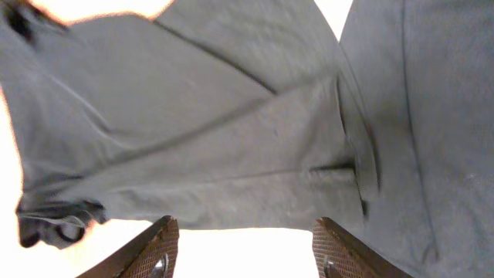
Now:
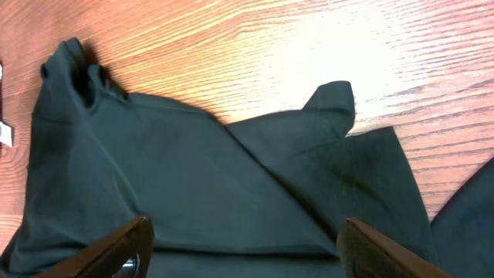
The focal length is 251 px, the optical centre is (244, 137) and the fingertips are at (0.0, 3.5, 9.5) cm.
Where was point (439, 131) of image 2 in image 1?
out of view
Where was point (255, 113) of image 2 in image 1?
out of view
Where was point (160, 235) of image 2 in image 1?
[132, 145]
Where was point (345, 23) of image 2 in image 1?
out of view
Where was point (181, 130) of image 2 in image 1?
[118, 39]
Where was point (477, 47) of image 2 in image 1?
out of view
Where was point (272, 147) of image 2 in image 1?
[190, 19]
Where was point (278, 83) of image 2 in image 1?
out of view
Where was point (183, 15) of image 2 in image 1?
out of view
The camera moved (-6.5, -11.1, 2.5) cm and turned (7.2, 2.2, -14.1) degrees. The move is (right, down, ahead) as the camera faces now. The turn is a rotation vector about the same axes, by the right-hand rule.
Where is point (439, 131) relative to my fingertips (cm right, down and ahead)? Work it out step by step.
In image 1: out of view, so can't triangulate
Estimated depth ≈ 20.0 cm
Right of the camera ≈ 15.7 cm
Down from the camera ≈ -0.5 cm
From the fingertips = (right, down, depth) - fingertips = (15.7, -0.5, 20.0) - (0.0, 3.5, 9.5) = (15.7, -4.0, 10.5) cm
If I closed now, would that point be between the fingertips? no
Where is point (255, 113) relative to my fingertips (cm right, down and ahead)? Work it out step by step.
In image 1: out of view, so can't triangulate
Estimated depth ≈ 26.1 cm
Right of the camera = (x - centre x) × depth / focal length = (255 - 244) × 26.1 / 251 = 1.1 cm
Down from the camera = (y - centre y) × depth / focal length = (113 - 137) × 26.1 / 251 = -2.5 cm
From the fingertips = (right, down, depth) - fingertips = (1.1, -2.5, 26.1) - (0.0, 3.5, 9.5) = (1.1, -6.0, 16.6) cm
If I closed now, would that point be between the fingertips? no
